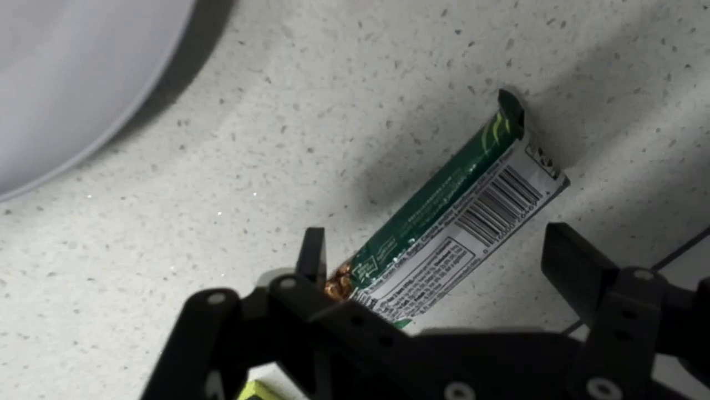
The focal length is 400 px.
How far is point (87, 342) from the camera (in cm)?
20.0
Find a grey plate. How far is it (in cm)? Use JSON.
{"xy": [71, 83], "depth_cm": 13.5}
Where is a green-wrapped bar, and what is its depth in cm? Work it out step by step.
Position in the image: (439, 223)
Edge pixels: (418, 190), (489, 255)
Apparent span = √((489 − 418)² + (255 − 190)²) = 96 px
Real span ≈ 4.3 cm
Depth = focal length × real span ÷ apparent span = 400 × 4.3 ÷ 96 = 17.9 cm
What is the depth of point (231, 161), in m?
0.165
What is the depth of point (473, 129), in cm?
17.4
